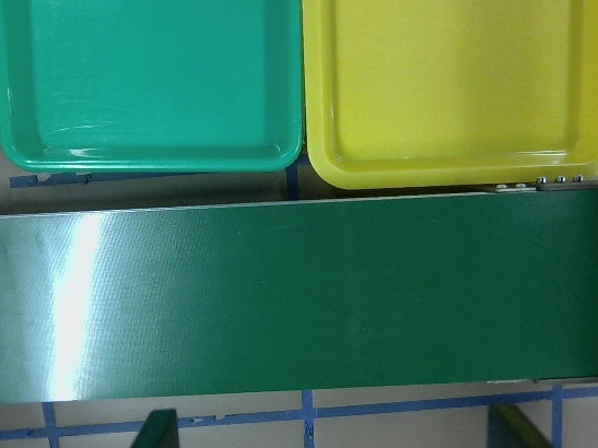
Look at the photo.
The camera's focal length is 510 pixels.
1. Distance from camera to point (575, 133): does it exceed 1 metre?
No
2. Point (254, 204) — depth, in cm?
38.5 centimetres, roughly.
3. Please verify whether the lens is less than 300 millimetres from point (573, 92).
No
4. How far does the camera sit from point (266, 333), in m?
Point (266, 333) sits about 0.397 metres away.
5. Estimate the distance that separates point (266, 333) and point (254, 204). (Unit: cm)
Around 10.2 centimetres, point to point.
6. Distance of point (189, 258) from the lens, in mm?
Roughly 389 millimetres.
